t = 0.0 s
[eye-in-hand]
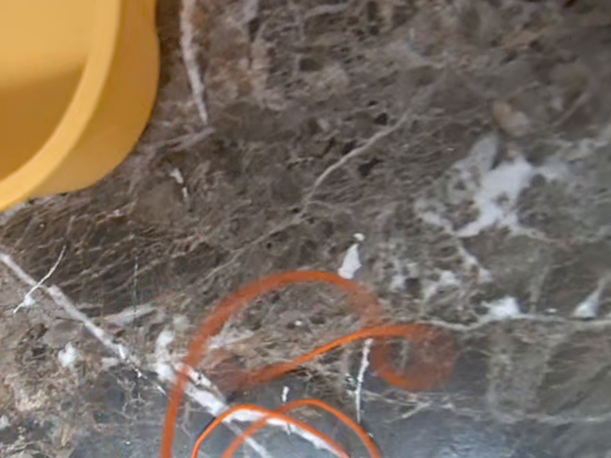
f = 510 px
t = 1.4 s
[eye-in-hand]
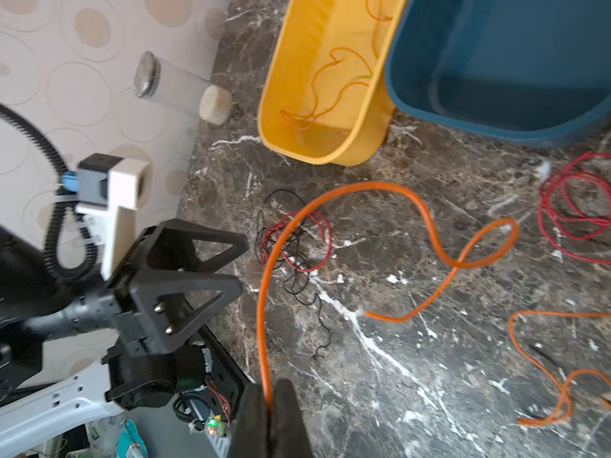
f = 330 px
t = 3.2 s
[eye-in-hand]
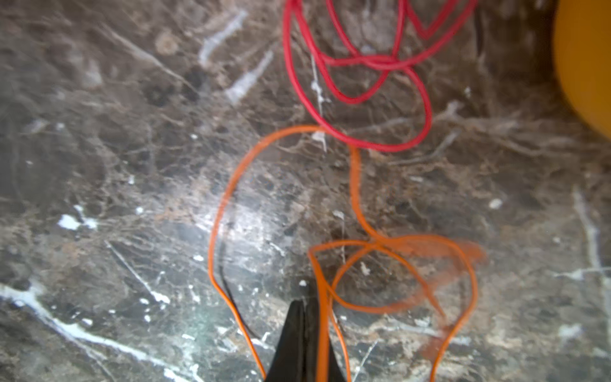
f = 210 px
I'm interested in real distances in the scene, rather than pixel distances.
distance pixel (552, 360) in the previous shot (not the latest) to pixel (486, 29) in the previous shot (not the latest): 256 millimeters.
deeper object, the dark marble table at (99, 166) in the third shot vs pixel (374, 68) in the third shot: The dark marble table at (99, 166) in the third shot.
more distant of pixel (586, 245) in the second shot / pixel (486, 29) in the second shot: Pixel (486, 29) in the second shot.
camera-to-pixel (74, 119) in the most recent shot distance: 92 millimeters.
